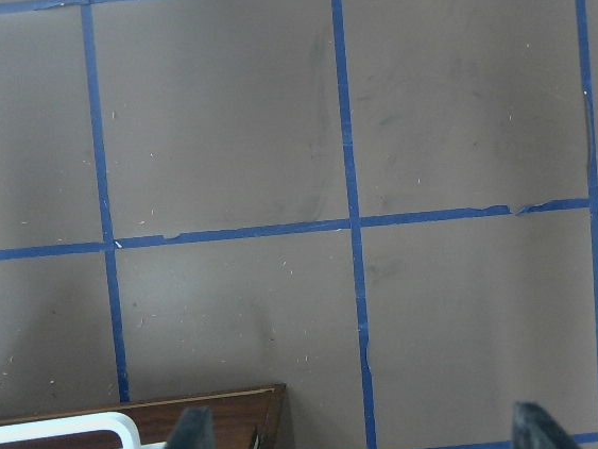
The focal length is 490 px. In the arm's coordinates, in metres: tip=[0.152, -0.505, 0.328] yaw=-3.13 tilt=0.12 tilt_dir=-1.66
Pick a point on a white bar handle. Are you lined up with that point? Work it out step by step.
White bar handle: at (115, 422)
Going straight down, the gripper lands at: (333, 301)
Offset right in the image ≈ -0.168 m
Offset up in the image ≈ -0.073 m
Image right, in the arm's axes = (cos(yaw), sin(yaw)) = (cos(-3.13), sin(-3.13)) = (-1.000, -0.012)
Image up, in the arm's axes = (-sin(yaw), cos(yaw)) = (0.012, -1.000)
Move = offset right × image right + offset up × image up = -0.168 × (-1.000, -0.012) + (-0.073) × (0.012, -1.000) = (0.167, 0.075) m
New position = tip + move = (0.152, -0.505) + (0.167, 0.075) = (0.319, -0.430) m
Length of the move = √(0.167² + 0.075²) = 0.183 m
Lined up (within 0.02 m)? 0.183 ≥ 0.02, so no
